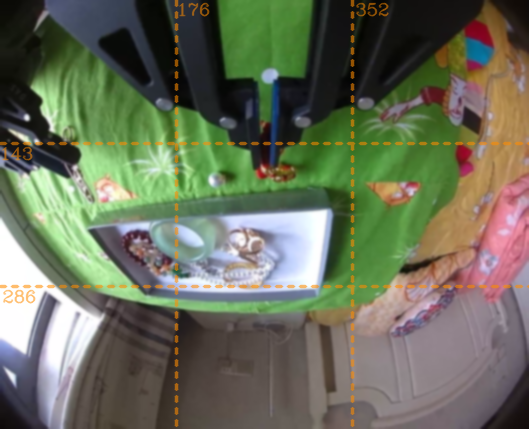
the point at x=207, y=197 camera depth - 0.191 metres
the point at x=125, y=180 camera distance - 0.180 metres
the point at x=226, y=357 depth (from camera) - 0.804 metres
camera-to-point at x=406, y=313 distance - 0.584 metres
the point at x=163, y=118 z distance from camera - 0.141 metres
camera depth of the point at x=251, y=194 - 0.185 metres
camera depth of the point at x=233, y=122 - 0.080 metres
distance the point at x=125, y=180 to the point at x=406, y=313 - 0.926 metres
